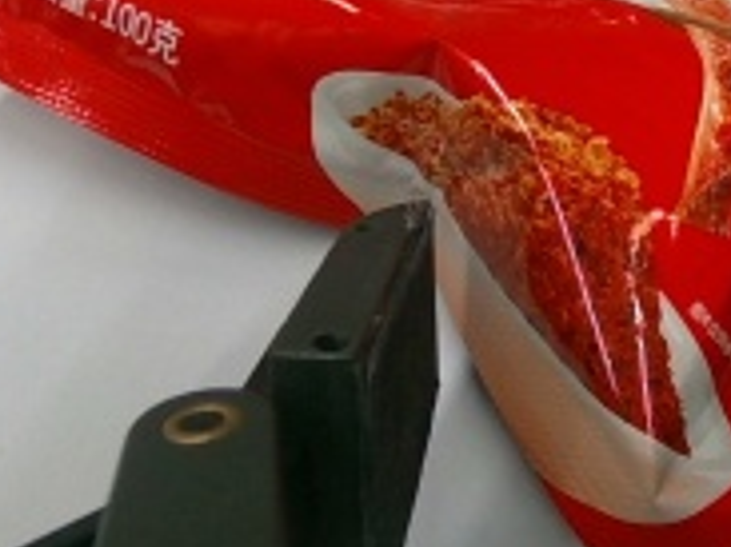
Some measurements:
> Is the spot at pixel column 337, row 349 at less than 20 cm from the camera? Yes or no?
Yes
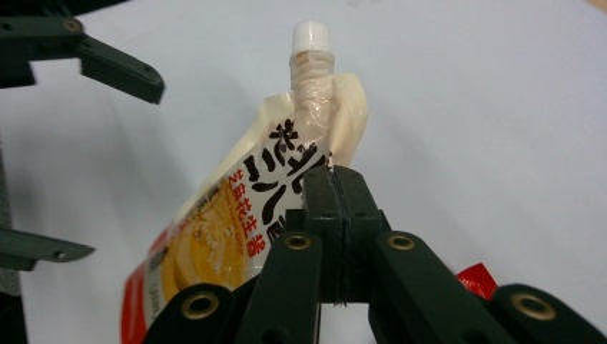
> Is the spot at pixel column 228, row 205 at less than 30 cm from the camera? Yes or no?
Yes
